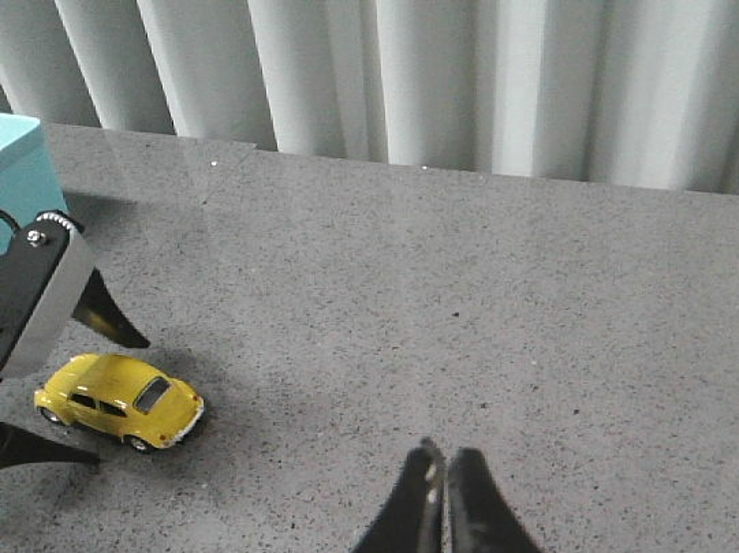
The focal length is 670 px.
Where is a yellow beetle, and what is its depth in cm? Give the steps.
Position in the image: (116, 395)
Edge pixels: (52, 376), (194, 424)
Span in pixels = √((194 - 52)² + (424 - 376)²) = 150 px
Real span ≈ 9.7 cm
Depth = focal length · real span / span in pixels = 670 · 9.7 / 150 = 43.3 cm
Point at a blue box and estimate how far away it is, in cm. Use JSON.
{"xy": [32, 191], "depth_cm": 53.7}
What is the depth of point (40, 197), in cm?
54.6
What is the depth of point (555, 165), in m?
0.667
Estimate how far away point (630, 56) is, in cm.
60.2
